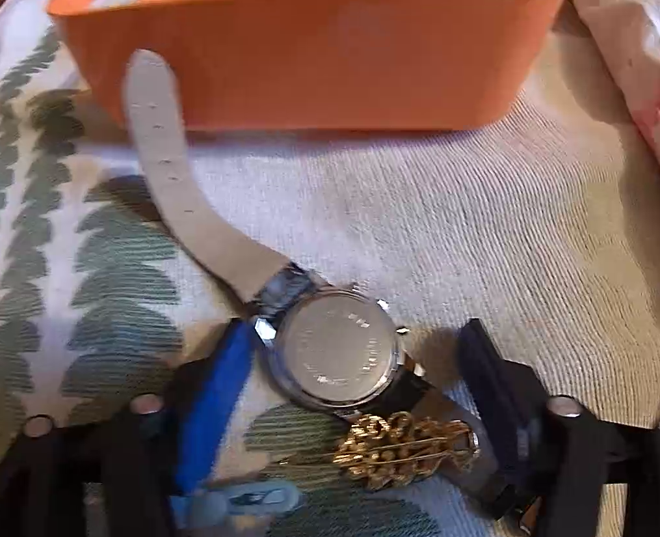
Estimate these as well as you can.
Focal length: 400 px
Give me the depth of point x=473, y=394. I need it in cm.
9.6 centimeters

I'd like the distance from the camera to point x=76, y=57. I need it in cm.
11.1 centimeters

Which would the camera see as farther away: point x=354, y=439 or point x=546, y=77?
point x=546, y=77

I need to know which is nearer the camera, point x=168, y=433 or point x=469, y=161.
point x=168, y=433

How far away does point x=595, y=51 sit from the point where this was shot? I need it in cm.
16.0 centimeters

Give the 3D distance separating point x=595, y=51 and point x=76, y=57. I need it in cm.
24.8 centimeters

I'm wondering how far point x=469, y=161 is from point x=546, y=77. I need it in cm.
7.1 centimeters

